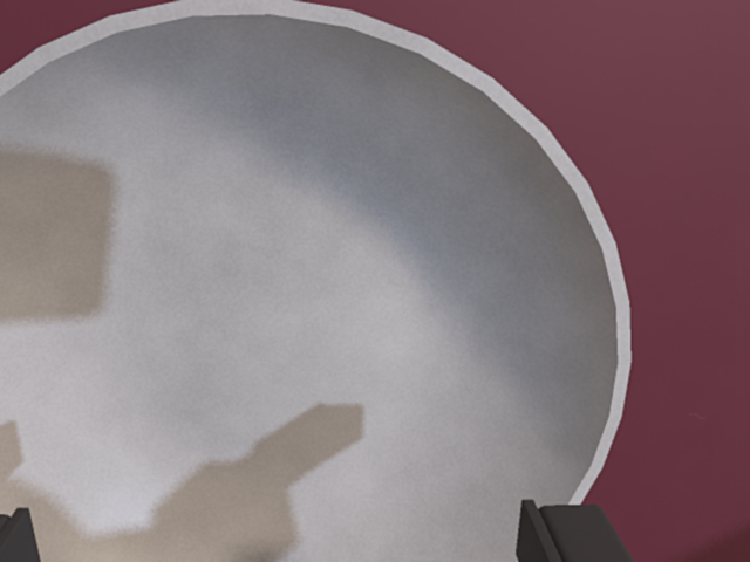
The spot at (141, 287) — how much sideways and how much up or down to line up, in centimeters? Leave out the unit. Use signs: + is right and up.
-4.2, 1.8
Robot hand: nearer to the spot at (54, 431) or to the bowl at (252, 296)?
bowl
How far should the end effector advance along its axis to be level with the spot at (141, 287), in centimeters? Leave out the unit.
7.2
